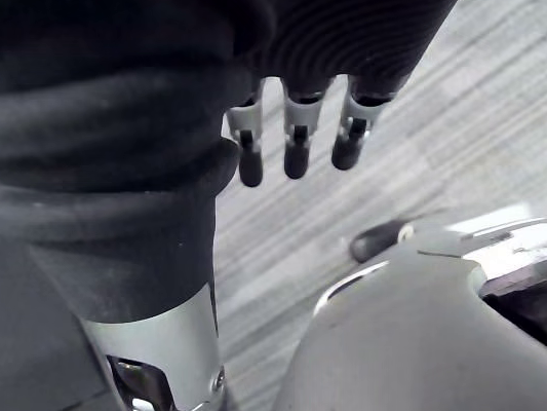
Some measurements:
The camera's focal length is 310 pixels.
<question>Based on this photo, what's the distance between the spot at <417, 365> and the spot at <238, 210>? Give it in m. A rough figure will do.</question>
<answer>0.60 metres.</answer>
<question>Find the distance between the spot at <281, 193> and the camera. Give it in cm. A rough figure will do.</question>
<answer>66 centimetres.</answer>
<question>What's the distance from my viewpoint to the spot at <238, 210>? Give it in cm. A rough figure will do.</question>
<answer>69 centimetres.</answer>
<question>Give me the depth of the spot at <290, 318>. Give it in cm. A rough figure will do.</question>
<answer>61 centimetres.</answer>
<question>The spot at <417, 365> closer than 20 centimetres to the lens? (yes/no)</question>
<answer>Yes.</answer>
